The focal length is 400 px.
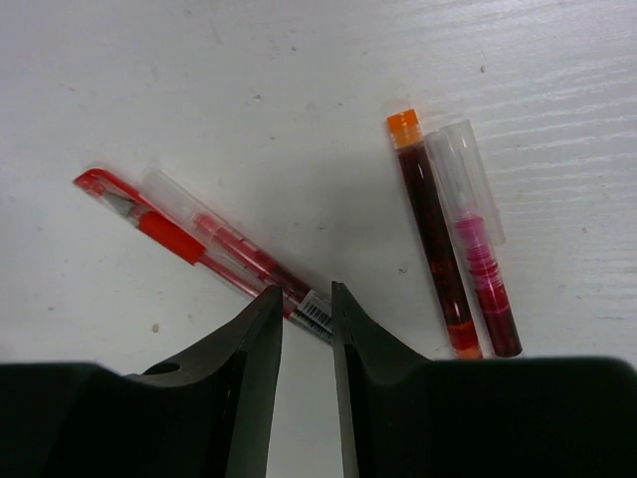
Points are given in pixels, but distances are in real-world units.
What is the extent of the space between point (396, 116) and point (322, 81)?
1.13 inches

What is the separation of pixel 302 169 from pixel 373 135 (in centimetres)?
2.9

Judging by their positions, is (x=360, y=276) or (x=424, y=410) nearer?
(x=424, y=410)

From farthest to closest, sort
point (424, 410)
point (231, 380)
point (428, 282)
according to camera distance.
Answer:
point (428, 282) > point (231, 380) > point (424, 410)

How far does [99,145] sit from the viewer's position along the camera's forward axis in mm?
170

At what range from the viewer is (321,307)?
0.157 m

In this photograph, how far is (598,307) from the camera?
0.430 feet

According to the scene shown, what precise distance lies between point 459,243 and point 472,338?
0.117 feet

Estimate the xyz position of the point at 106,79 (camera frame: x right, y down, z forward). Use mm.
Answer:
(-86, -66, 158)

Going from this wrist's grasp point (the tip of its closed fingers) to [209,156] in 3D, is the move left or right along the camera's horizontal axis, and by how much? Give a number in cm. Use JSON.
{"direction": "left", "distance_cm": 3.9}

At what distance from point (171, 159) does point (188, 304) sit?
0.067 m

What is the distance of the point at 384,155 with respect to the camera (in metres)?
0.135

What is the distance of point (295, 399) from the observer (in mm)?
185

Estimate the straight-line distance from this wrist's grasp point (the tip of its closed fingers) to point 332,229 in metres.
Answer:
0.026

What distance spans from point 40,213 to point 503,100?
21.2cm

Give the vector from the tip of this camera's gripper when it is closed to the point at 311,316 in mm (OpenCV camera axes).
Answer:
(1, 11, 9)

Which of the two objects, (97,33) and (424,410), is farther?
(97,33)

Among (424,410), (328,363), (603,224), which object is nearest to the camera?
(424,410)

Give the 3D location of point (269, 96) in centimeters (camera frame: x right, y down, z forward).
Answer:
(-1.8, -5.2, 14.0)

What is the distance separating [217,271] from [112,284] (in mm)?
67

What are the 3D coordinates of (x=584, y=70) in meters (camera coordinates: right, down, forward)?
(0.075, -0.049, 0.111)

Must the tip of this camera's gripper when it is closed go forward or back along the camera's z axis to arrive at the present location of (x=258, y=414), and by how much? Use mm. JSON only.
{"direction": "back", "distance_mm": 52}

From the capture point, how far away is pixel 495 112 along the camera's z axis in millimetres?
121

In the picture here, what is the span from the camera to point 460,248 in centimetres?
13.3

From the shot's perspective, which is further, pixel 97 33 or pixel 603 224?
pixel 97 33

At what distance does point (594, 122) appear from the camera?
0.114 metres

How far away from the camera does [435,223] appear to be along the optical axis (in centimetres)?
13.1
